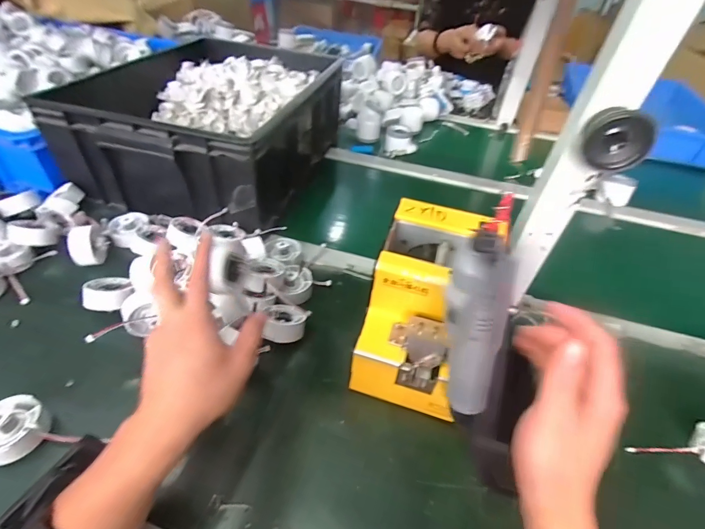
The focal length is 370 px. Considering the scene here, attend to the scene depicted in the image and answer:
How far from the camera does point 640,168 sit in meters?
1.004

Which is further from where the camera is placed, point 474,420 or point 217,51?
point 217,51

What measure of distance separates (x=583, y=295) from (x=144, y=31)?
155.6cm

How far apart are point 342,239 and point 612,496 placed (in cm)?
71.8

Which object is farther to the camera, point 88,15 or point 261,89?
point 88,15

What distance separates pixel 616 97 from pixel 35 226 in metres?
0.749

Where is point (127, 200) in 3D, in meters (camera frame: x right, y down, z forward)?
(-0.369, -0.104, 0.598)

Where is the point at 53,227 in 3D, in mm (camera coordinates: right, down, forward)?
(-455, -56, 556)

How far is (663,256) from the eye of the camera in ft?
3.032

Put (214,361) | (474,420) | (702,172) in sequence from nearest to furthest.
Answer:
(214,361) → (474,420) → (702,172)

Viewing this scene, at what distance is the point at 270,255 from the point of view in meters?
0.536

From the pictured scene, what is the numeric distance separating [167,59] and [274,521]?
0.833m

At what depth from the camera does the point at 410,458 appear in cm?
35.6

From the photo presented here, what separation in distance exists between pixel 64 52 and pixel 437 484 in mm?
1002

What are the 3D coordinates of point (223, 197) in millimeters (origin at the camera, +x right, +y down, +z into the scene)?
(-189, -98, 537)

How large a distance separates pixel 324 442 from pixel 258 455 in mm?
66

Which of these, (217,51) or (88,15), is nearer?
(217,51)

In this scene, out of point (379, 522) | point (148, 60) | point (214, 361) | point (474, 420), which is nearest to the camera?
point (214, 361)

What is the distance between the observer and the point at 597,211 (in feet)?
2.537

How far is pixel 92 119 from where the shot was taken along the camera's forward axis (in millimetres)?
488

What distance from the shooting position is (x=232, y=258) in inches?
15.35

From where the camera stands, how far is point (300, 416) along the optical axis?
0.389 m

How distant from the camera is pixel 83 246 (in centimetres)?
50.0
